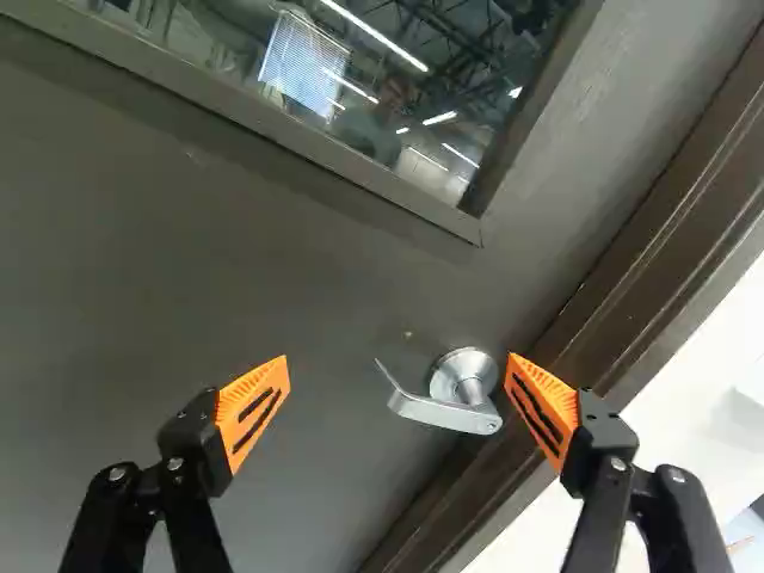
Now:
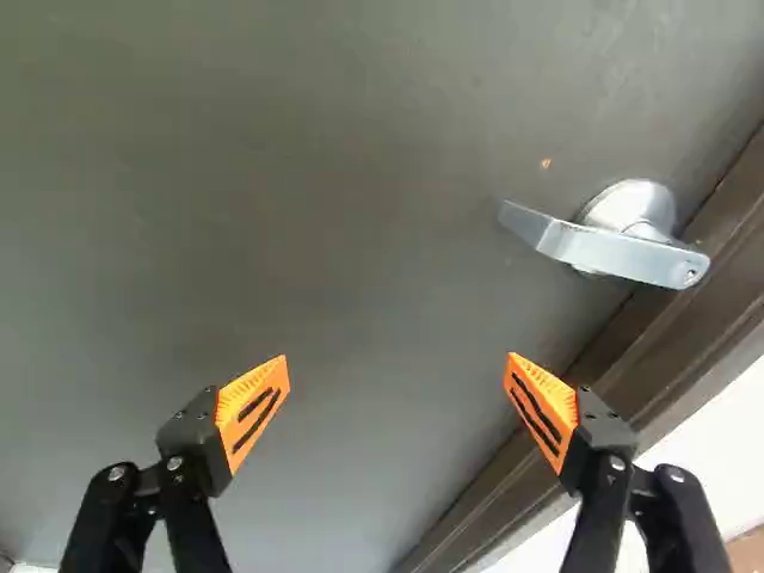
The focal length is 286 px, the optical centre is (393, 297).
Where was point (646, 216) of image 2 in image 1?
[478, 374]
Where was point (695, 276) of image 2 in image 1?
[494, 427]
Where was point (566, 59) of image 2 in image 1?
[420, 280]
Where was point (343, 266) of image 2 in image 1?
hidden
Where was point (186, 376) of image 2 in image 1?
[81, 469]
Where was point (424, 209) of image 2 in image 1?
[319, 355]
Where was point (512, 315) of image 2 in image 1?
[390, 429]
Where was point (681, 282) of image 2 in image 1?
[486, 430]
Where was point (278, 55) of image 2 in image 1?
[215, 258]
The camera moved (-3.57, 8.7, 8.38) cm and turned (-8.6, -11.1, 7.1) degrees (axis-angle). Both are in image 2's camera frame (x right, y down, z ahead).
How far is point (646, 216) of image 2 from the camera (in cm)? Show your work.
Match in image 1: (478, 374)
Lens distortion: small
With the camera's turn undone = (478, 374) rotated by (8.6, 11.1, -7.1) degrees = (546, 319)
Shift in y = 319 - 216 = 103 px
Pixels from centre = 319 - 297 = 22 px
Depth = (focal length * move down - pixels from centre * move ahead) / shift = (286 * 8.7 - 22 * 8.38) / 103 = (2488.2 - 184.36) / 103 = 2303.84 / 103 = 22.4 cm
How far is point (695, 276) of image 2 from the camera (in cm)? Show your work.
Match in image 1: (494, 427)
Lens distortion: small
With the camera's turn undone = (494, 427) rotated by (8.6, 11.1, -7.1) degrees = (568, 371)
Shift in x = 568 - 695 = -127 px
Pixels from centre = 568 - 393 = 175 px
Depth = (focal length * move right - pixels from centre * move ahead) / shift = (286 * (-3.57) - 175 * 8.38) / (-127) = (-1021.02 - 1466.5) / (-127) = -2487.52 / (-127) = 19.6 cm
